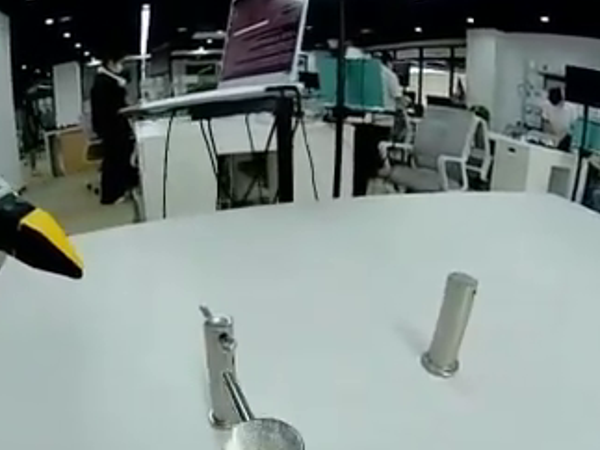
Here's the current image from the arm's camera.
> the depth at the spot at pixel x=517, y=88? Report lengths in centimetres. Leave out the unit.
489.1
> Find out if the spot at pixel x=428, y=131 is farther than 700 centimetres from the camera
No.
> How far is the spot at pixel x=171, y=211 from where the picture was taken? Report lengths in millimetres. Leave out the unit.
2005
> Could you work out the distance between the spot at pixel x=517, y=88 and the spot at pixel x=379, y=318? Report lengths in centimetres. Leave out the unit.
596.4
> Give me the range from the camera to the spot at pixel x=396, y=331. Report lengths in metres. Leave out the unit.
0.277
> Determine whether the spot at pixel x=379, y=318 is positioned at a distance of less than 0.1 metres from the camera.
No.
